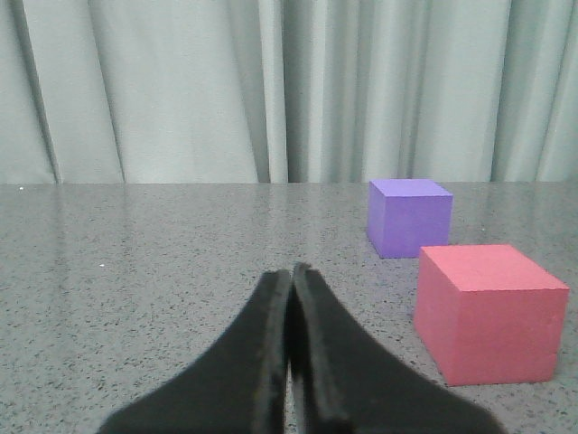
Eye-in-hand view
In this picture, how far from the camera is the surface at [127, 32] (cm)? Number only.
60.5
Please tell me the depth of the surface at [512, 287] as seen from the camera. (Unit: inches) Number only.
9.2
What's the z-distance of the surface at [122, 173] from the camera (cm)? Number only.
66.1
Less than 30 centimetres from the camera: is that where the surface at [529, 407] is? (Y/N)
Y
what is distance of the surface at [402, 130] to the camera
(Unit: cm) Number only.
67.7
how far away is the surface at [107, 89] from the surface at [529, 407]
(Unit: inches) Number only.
24.0
